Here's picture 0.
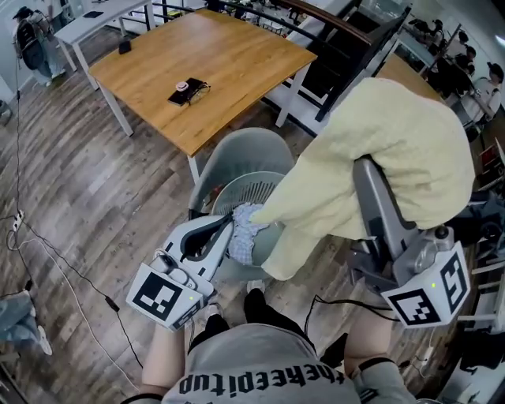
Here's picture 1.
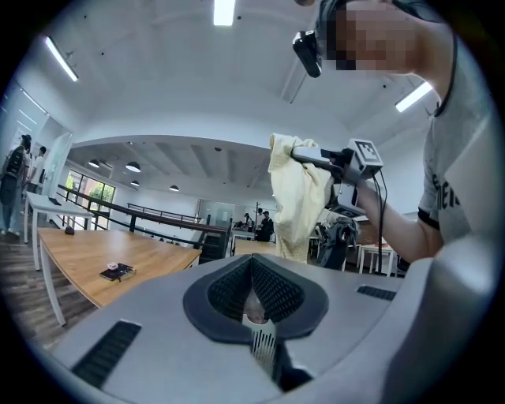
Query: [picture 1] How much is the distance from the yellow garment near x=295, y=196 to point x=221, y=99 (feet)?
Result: around 7.4 feet
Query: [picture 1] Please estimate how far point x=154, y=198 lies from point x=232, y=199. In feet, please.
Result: around 12.1 feet
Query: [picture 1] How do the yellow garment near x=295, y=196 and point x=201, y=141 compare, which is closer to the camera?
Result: the yellow garment near x=295, y=196
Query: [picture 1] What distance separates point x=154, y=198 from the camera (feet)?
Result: around 15.3 feet
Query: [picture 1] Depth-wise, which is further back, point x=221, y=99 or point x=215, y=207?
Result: point x=215, y=207
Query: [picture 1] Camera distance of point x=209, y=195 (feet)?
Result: around 16.2 feet
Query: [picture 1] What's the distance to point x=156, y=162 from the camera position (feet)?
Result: around 14.1 feet
